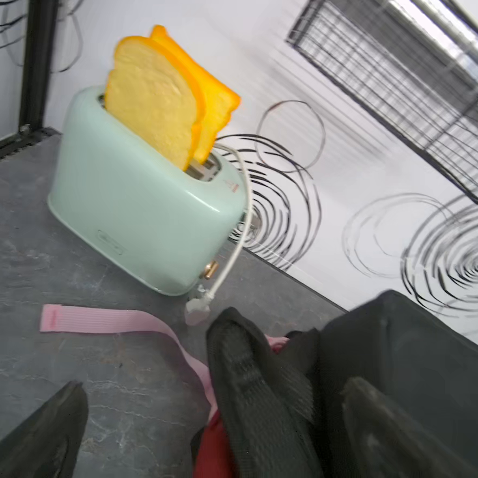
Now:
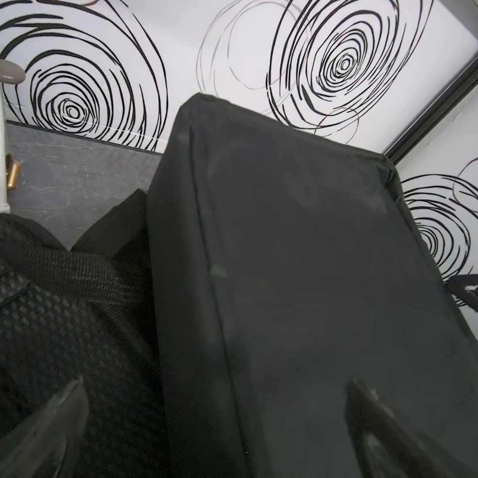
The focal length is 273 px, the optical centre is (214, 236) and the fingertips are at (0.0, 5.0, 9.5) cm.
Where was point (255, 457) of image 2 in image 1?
out of view
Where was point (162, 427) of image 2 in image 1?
out of view
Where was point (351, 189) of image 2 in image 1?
out of view
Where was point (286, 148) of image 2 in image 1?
[450, 349]
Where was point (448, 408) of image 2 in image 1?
out of view
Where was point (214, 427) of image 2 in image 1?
out of view
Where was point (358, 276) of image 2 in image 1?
out of view
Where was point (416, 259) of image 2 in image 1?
out of view
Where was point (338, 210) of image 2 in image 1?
out of view
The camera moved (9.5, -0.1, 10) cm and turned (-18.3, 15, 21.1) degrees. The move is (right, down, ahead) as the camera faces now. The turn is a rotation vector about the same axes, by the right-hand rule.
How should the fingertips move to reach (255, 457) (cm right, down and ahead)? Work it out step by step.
In image 1: out of view, so can't triangulate
Depth ≈ 10.6 cm
Right of the camera ≈ 1.6 cm
Down from the camera ≈ 8.1 cm
From the fingertips = (right, down, depth) - fingertips = (1.6, 8.1, 10.6) - (0.0, 5.0, 9.5) = (1.6, 3.1, 1.1) cm
Between the fingers? no
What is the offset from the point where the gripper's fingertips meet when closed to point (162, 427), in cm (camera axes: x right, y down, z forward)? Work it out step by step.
In image 1: out of view, so can't triangulate
Depth ≈ 13.2 cm
Right of the camera ≈ -2.5 cm
Down from the camera ≈ 8.7 cm
From the fingertips = (right, down, depth) - fingertips = (-2.5, 8.7, 13.2) - (0.0, 5.0, 9.5) = (-2.5, 3.7, 3.7) cm
Between the fingers? no
